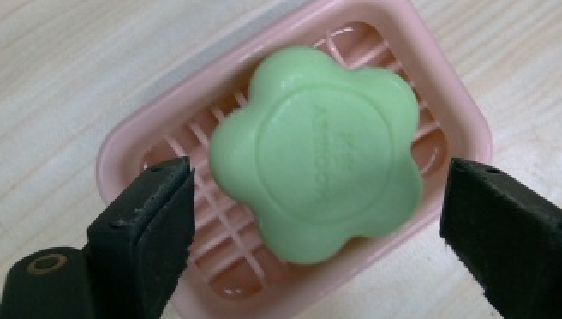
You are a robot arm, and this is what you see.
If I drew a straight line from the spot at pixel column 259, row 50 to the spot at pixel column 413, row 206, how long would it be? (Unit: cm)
7.0 centimeters
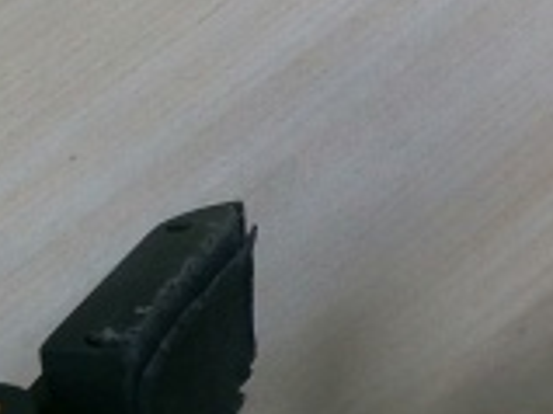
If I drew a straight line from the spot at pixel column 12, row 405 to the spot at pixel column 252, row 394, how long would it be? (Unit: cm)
6.1 centimeters
